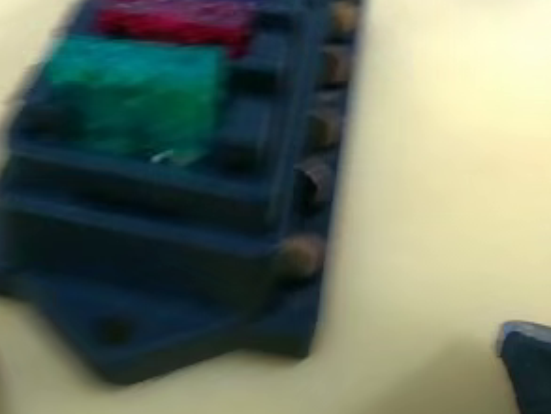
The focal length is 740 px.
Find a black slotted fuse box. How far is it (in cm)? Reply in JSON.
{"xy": [136, 251], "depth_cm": 10.1}
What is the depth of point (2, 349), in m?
0.10
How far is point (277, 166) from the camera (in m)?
0.10
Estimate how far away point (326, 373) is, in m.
0.11
